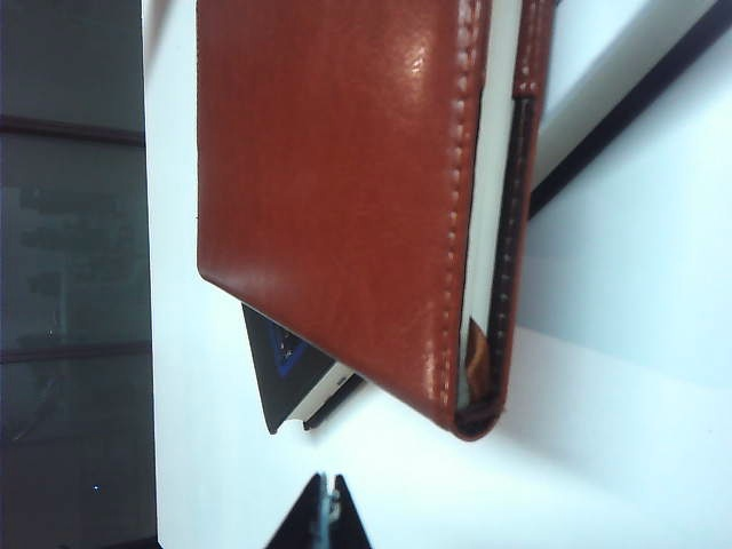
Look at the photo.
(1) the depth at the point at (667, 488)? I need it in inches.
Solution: 4.4
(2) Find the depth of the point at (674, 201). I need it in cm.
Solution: 11.1
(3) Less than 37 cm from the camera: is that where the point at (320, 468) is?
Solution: yes
